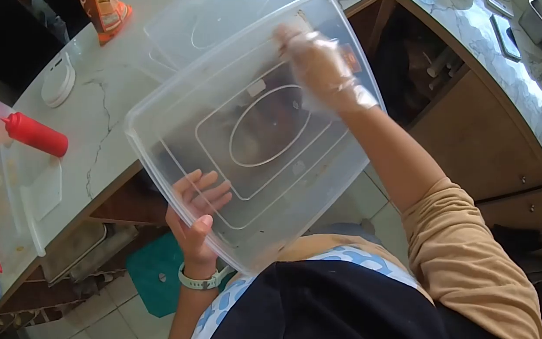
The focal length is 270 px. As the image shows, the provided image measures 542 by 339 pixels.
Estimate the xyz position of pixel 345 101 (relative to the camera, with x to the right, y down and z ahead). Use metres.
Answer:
(0.098, -0.088, 0.335)

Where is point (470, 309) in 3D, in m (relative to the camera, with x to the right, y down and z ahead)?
(0.155, 0.113, 0.144)

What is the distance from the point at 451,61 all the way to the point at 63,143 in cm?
129.7

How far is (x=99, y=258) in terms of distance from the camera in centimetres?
82.7

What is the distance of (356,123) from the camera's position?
1.109 ft

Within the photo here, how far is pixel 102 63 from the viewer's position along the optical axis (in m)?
0.609

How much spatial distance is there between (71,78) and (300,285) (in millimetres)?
797

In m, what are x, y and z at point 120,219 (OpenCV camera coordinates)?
(-0.453, 0.161, 0.715)

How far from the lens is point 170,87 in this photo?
254 mm

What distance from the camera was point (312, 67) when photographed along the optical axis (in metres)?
0.337

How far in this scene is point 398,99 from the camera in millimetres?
952

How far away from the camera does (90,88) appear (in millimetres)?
595

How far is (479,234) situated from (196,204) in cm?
36.2

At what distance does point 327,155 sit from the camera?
1.564ft

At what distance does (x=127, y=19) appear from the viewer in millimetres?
626
